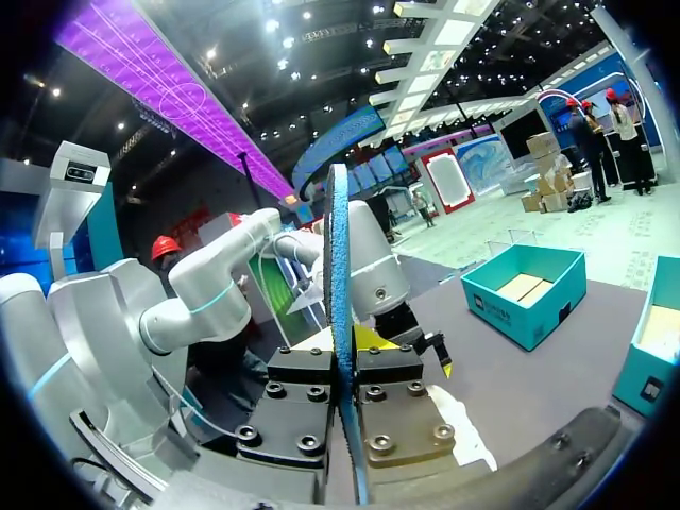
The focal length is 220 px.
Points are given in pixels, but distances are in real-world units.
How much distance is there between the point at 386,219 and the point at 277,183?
13.771 ft

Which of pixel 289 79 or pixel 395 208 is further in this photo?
pixel 395 208

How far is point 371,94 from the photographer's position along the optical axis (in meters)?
6.784

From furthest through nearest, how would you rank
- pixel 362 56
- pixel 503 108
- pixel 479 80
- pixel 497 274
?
pixel 503 108, pixel 479 80, pixel 362 56, pixel 497 274

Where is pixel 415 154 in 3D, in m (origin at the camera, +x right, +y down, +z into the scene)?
(2.777, -3.515, 8.026)

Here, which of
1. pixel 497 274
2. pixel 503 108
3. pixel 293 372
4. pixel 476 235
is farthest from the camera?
pixel 503 108

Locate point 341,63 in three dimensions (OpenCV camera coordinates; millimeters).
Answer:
(-99, -5401, 5123)

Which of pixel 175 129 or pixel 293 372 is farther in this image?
pixel 175 129

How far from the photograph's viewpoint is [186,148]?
5398mm

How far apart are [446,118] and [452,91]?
1259 mm

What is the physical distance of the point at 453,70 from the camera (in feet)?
18.782

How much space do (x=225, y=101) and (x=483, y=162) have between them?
9.068m

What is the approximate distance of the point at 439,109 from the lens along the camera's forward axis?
7.666 metres

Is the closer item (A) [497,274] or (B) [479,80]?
(A) [497,274]

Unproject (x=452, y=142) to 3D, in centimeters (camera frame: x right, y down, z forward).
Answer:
(439.2, -416.4, 782.9)

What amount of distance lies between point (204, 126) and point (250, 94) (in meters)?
1.663

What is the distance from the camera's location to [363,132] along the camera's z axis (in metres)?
7.377

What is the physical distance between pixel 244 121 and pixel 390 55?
5.160m

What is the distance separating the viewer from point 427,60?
17.240ft

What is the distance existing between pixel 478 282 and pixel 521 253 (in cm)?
22.1

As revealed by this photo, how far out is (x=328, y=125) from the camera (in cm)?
783.2

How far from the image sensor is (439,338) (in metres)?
0.358

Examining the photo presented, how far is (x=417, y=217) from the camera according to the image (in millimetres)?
7906
